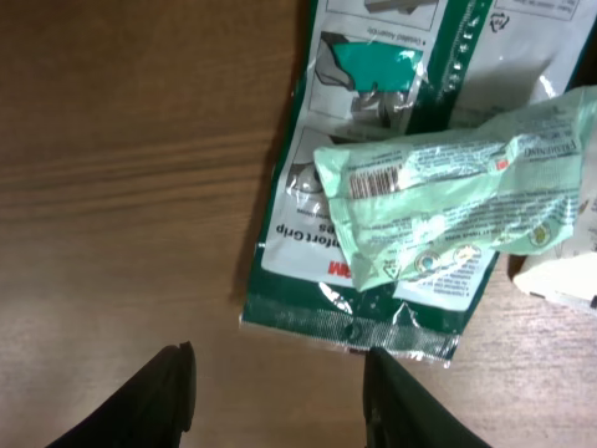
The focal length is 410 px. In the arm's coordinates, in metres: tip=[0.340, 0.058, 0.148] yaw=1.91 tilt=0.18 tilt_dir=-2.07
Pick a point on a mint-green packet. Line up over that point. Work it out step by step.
Mint-green packet: pixel (443, 194)
Spot straight below the gripper: (299, 212)
Gap right in the picture ≈ 0.070 m
Gap up in the picture ≈ 0.018 m
Picture right, in the arm's axes = (cos(yaw), sin(yaw)) = (cos(1.91), sin(1.91)) = (-0.333, 0.943)
Picture up, in the arm's axes = (-sin(yaw), cos(yaw)) = (-0.943, -0.333)
Move = gap right × picture right + gap up × picture up = 0.070 × (-0.333, 0.943) + 0.018 × (-0.943, -0.333) = (-0.040, 0.060) m
New position = tip + move = (0.340, 0.058) + (-0.040, 0.060) = (0.300, 0.118) m
Distance to move = √((-0.040)² + 0.060²) = 0.072 m
Already lined up (within 0.02 m)? 0.072 ≥ 0.02, so no
